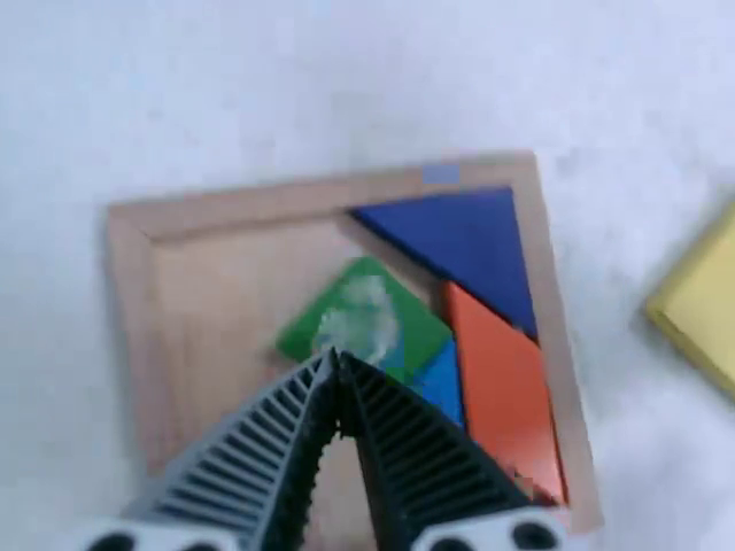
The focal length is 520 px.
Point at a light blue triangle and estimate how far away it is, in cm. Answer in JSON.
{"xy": [436, 385], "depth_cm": 13.4}
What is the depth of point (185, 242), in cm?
13.0
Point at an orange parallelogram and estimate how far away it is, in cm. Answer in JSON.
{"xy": [500, 379], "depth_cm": 13.7}
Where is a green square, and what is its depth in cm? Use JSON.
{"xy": [368, 321], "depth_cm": 13.1}
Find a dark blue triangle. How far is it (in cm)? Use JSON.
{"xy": [459, 235], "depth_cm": 13.7}
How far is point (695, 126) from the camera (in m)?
0.149
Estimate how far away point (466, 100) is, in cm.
14.5
